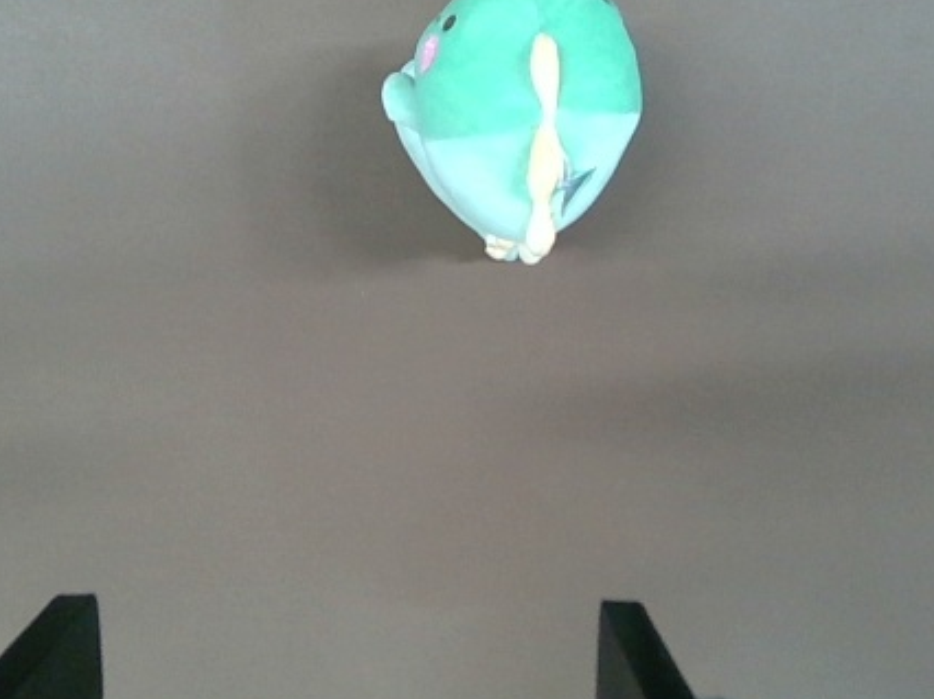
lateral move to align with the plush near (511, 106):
Right by 5.4 centimetres.
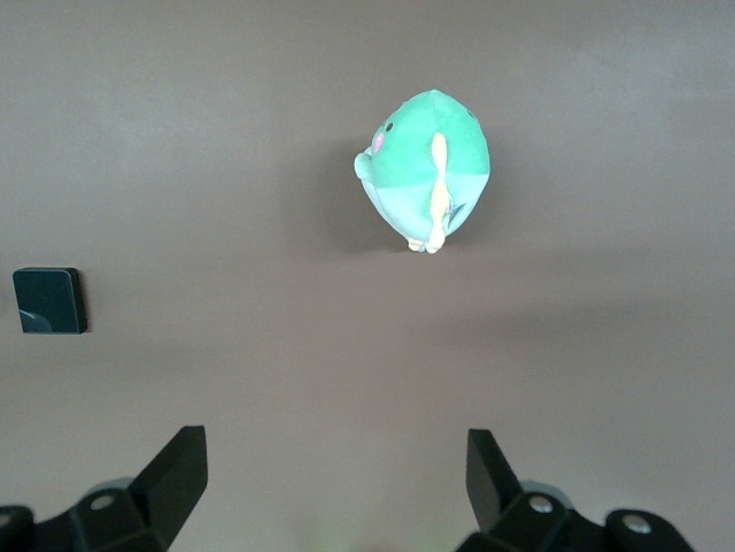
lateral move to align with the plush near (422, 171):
Right by 5.4 centimetres.
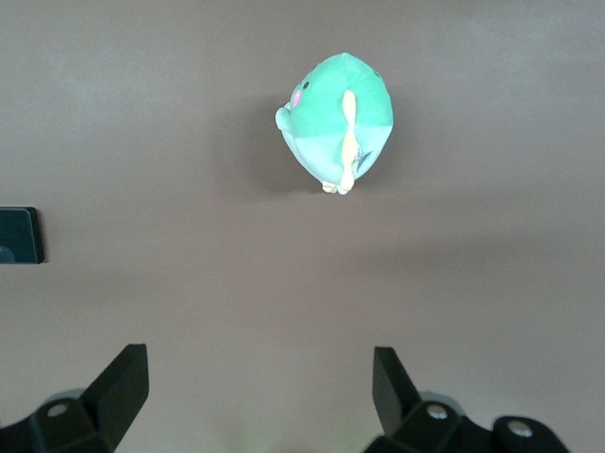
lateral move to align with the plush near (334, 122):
Right by 5.4 centimetres.
